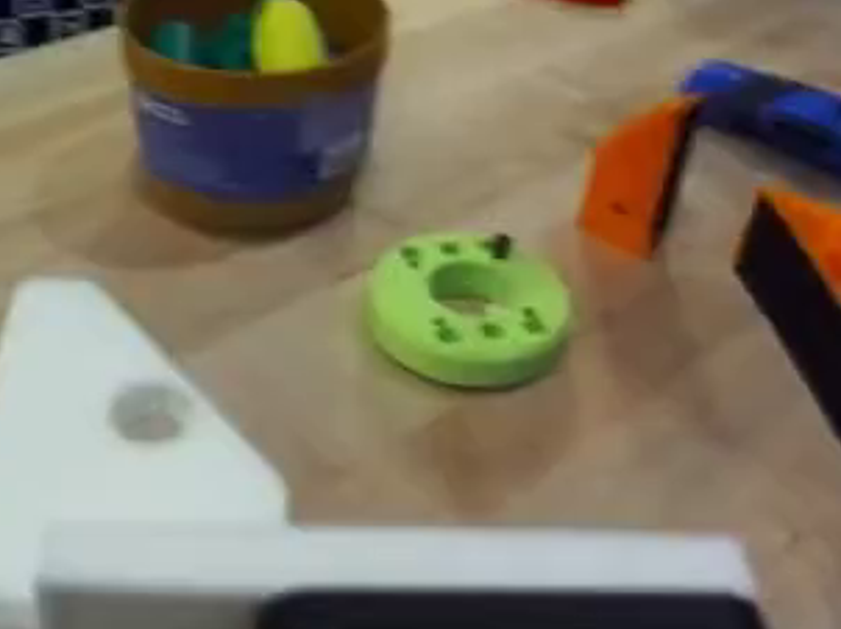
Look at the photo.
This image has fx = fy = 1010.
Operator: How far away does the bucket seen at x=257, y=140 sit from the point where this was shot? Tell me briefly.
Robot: Maybe 18.5 inches.
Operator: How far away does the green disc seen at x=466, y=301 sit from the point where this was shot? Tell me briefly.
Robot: Maybe 18.3 inches.
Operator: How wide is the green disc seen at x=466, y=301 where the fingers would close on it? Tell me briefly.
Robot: Best guess: 3.4 inches.
